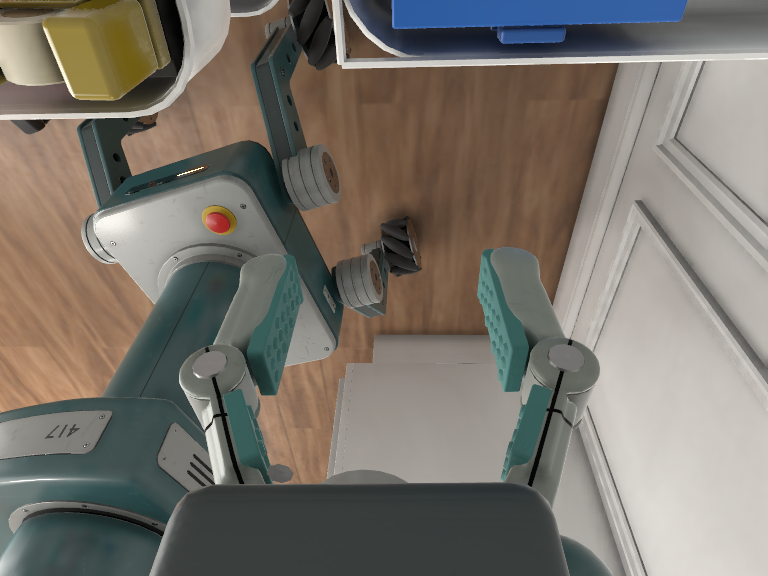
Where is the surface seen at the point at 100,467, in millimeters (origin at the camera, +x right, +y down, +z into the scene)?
(-228, 144, 381)

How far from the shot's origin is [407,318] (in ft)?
4.641

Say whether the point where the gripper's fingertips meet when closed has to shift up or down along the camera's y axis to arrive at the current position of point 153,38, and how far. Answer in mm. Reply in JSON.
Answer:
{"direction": "up", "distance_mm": 122}

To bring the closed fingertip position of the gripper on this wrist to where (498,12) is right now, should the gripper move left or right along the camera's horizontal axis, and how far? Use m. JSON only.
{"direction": "right", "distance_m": 0.054}

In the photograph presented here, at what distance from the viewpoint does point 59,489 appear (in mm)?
391

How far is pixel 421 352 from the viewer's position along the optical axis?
1.403 meters

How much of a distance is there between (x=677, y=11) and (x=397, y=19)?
0.438 feet

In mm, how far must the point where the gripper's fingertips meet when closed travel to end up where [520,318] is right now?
35

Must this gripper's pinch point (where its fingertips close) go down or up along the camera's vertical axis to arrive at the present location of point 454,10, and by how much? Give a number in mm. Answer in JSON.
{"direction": "up", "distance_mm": 135}

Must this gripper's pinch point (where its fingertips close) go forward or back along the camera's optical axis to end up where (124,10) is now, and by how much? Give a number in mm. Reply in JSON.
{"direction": "forward", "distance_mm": 85}

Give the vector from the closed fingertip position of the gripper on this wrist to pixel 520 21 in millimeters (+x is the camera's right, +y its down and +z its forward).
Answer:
(65, -131, 111)

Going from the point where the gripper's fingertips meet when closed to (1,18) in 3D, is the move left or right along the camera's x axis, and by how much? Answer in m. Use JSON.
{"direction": "left", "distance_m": 0.161}

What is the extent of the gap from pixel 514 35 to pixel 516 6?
13mm

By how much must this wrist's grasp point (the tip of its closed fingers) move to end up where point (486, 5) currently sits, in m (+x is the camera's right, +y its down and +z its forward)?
(0.048, -0.137, 0.107)

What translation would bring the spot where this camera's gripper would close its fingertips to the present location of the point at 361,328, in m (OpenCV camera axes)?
(-0.070, 0.123, 1.328)

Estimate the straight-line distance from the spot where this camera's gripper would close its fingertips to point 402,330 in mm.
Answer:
1336

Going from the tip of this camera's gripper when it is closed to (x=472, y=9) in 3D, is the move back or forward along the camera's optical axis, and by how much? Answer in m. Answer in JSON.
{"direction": "forward", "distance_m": 0.108}

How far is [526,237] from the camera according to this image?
1214mm

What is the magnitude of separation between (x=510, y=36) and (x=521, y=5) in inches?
0.54

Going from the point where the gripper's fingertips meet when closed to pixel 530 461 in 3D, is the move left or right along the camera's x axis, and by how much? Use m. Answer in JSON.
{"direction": "right", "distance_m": 0.023}
